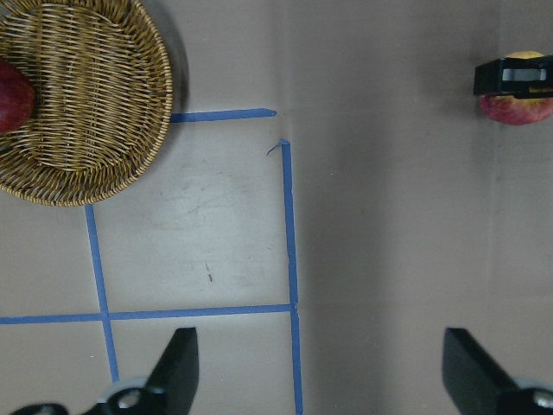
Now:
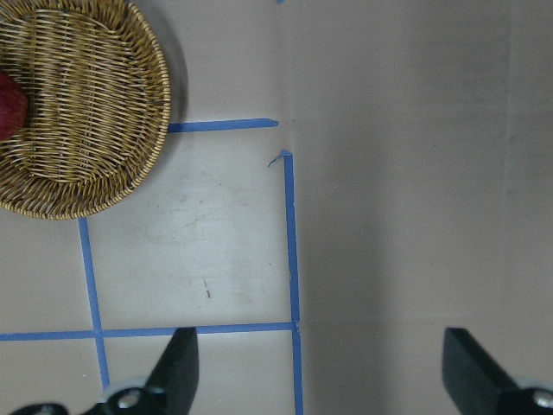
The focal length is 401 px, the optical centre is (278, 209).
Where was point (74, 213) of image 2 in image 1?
[82, 200]
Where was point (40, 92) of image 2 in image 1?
[46, 84]
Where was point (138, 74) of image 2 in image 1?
[141, 66]
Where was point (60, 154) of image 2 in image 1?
[67, 144]
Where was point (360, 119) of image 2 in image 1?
[355, 109]
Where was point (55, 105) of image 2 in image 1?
[61, 97]
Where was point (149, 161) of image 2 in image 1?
[152, 150]
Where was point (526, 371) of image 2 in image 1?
[514, 352]
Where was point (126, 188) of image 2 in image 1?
[131, 175]
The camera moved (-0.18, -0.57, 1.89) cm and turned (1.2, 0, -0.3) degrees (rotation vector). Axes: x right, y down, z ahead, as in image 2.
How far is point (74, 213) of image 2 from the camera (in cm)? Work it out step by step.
In image 1: (82, 200)
Lens distortion: small
With the camera's turn undone = (82, 200) rotated by (-1.2, 0, 0.3) degrees = (82, 207)
Parallax in x = 82 - 74 = 8 px, too small to triangulate
Estimated depth ~ 41.7 cm
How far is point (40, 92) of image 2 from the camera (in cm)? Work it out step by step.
In image 1: (46, 84)
Lens distortion: small
With the camera's turn undone = (46, 84) rotated by (-1.2, 0, 0.3) degrees = (48, 92)
Parallax in x = 48 - 40 = 8 px, too small to triangulate
Estimated depth ~ 42.6 cm
